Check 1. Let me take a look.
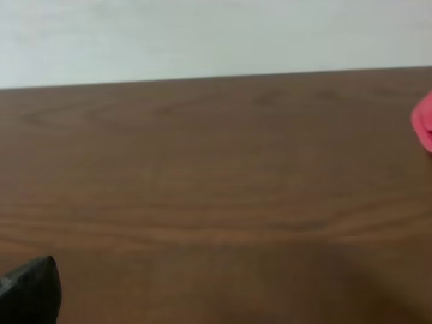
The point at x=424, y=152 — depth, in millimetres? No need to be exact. 398 millimetres
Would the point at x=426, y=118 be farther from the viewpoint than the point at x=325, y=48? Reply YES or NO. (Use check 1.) NO
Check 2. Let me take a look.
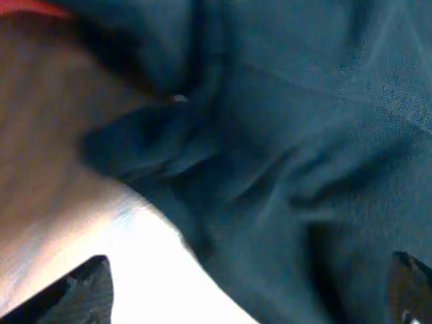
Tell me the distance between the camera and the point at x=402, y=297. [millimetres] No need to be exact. 84 millimetres
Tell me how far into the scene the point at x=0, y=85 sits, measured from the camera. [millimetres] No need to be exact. 113 millimetres
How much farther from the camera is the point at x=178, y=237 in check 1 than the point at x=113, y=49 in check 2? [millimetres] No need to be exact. 221 millimetres
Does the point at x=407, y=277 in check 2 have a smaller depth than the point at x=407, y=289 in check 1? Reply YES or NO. YES
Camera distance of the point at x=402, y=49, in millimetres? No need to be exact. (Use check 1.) 553 millimetres
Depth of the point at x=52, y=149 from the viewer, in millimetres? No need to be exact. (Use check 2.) 120 millimetres
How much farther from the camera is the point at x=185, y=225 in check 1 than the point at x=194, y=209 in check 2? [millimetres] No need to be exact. 221 millimetres
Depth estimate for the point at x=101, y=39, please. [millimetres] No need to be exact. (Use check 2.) 121 millimetres
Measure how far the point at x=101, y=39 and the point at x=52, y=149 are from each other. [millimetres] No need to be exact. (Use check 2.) 37 millimetres
